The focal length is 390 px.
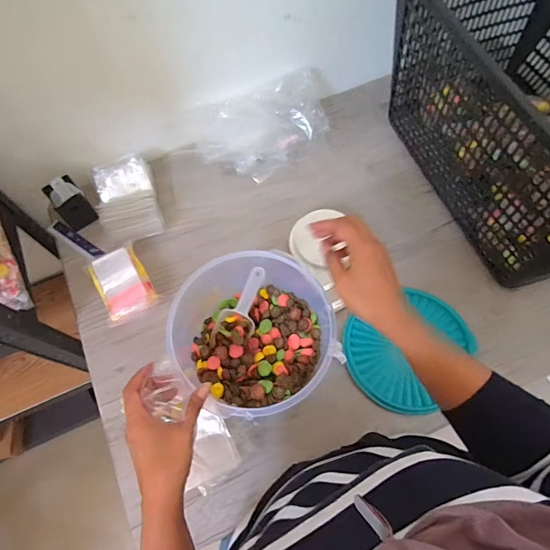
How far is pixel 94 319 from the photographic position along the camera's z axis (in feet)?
2.208

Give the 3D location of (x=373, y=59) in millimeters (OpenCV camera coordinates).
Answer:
(206, -450, 824)

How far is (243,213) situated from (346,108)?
32.4cm

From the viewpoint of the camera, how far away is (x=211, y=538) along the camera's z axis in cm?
56.8

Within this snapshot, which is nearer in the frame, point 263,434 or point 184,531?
point 184,531

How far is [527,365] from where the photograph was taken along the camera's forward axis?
0.639 m

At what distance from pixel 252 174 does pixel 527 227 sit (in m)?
0.475

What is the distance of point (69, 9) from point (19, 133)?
21.4 centimetres

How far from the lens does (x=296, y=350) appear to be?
1.784 feet

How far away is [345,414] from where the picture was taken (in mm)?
621

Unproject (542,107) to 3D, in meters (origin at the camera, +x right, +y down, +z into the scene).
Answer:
(0.508, -0.319, 0.758)

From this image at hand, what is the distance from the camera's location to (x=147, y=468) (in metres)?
0.370

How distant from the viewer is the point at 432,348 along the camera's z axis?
392 mm

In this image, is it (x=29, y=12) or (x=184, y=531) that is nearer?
(x=184, y=531)

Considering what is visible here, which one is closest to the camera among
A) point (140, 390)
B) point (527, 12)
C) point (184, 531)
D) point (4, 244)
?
point (184, 531)

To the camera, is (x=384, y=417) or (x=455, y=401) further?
(x=384, y=417)

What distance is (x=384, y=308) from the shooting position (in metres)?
0.398

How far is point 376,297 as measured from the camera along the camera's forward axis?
400 millimetres

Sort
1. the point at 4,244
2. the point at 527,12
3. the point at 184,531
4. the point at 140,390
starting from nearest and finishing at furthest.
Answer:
the point at 184,531 < the point at 140,390 < the point at 4,244 < the point at 527,12

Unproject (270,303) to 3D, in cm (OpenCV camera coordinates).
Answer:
(-0.8, 4.4, 59.8)

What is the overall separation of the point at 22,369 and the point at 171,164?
61.2 cm

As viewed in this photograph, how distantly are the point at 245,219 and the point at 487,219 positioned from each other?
1.382 ft

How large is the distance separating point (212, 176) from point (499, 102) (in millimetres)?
502
